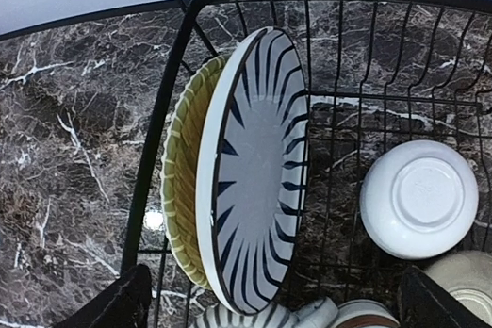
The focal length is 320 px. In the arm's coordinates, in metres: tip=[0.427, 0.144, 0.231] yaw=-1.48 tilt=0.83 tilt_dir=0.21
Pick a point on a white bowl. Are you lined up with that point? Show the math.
White bowl: at (420, 189)
Going straight down, the gripper lands at: (303, 259)
Error right in the image ~ 0.096 m
Error up in the image ~ 0.052 m
Image right, in the arm's axes = (cos(yaw), sin(yaw)) = (cos(-1.48), sin(-1.48)) = (0.091, -0.996)
Image up, in the arm's axes = (-sin(yaw), cos(yaw)) = (0.996, 0.091)
Move = error right * image right + error up * image up = 0.096 * (0.091, -0.996) + 0.052 * (0.996, 0.091) = (0.061, -0.091) m
Target = tip + move = (0.427, 0.144) + (0.061, -0.091) = (0.488, 0.053) m
Length of the move = sqrt(0.061**2 + (-0.091)**2) = 0.110 m
Lined up (within 0.02 m)? 0.110 >= 0.02, so no
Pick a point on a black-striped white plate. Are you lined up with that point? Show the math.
Black-striped white plate: at (251, 177)
Going straight down, the gripper lands at: (303, 259)
Error right in the image ~ -0.029 m
Error up in the image ~ 0.059 m
Image right, in the arm's axes = (cos(yaw), sin(yaw)) = (cos(-1.48), sin(-1.48)) = (0.091, -0.996)
Image up, in the arm's axes = (-sin(yaw), cos(yaw)) = (0.996, 0.091)
Move = error right * image right + error up * image up = -0.029 * (0.091, -0.996) + 0.059 * (0.996, 0.091) = (0.056, 0.034) m
Target = tip + move = (0.427, 0.144) + (0.056, 0.034) = (0.483, 0.178) m
Length of the move = sqrt(0.056**2 + 0.034**2) = 0.066 m
Lined up (within 0.02 m)? 0.066 >= 0.02, so no
